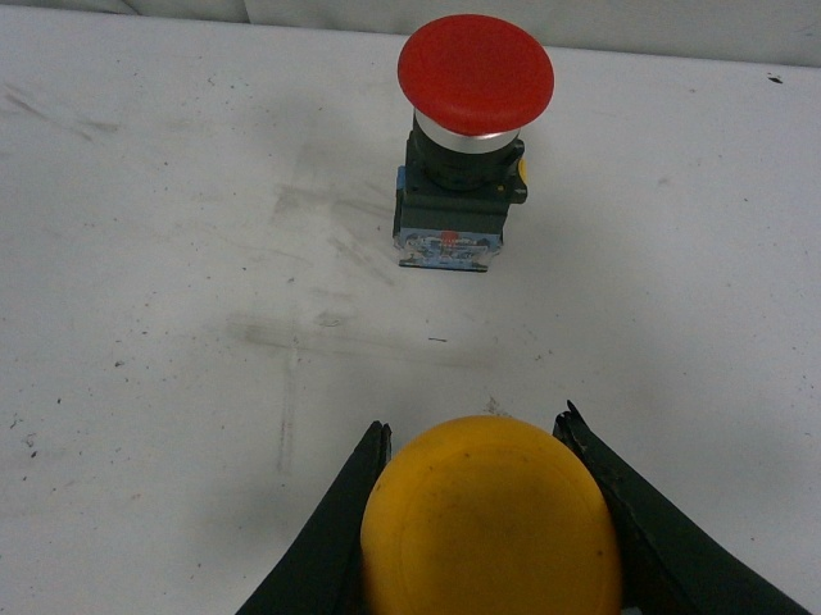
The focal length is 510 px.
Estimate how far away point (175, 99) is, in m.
0.21
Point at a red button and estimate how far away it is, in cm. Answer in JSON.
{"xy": [475, 71], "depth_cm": 12.0}
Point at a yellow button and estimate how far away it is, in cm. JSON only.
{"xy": [485, 522], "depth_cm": 6.9}
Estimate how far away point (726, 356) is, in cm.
17.5
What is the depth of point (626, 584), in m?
0.07
